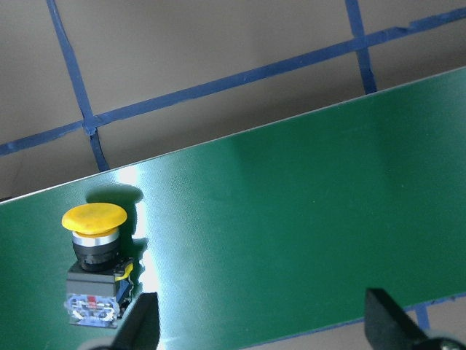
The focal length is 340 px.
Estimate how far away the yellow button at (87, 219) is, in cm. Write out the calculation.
Actual size ≈ 4.1 cm
Edge pixels: (62, 219), (126, 219)
Size in pixels = 126 - 62 = 64 px
Depth = focal length * actual size / size in pixels = 340 * 4.1 / 64 = 21.8 cm
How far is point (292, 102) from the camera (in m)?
0.29
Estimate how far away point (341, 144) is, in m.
0.22
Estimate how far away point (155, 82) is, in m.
0.29
